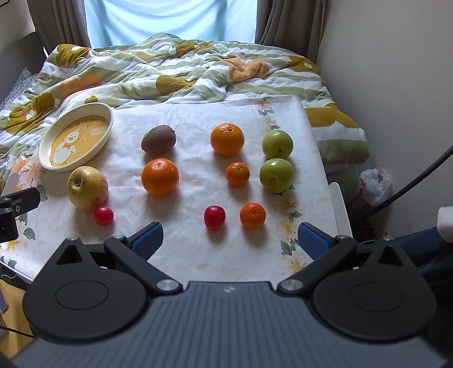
<question>Would the plastic bag @ 375,180 mostly fit inside a crop of the image's left half?</question>
<answer>no</answer>
<question>Splitting the image down the middle and listing items per half, on which half's list, left or right, does the plastic bag @ 375,180 appear?</question>
<answer>right</answer>
